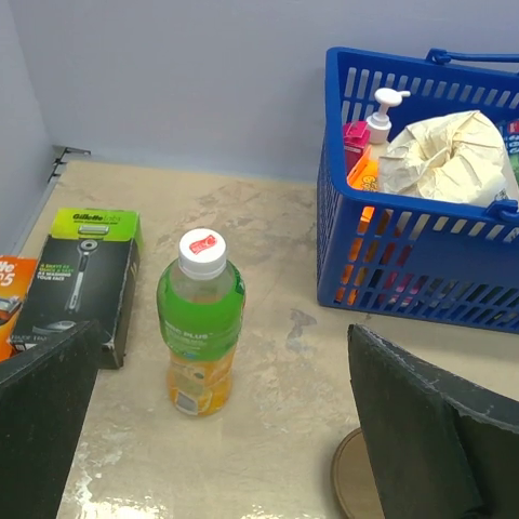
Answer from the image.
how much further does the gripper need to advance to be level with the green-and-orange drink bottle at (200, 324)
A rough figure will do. approximately 0.08 m
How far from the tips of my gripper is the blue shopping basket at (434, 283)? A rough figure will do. approximately 0.36 m
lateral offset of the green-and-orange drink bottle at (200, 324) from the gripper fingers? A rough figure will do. left by 0.02 m
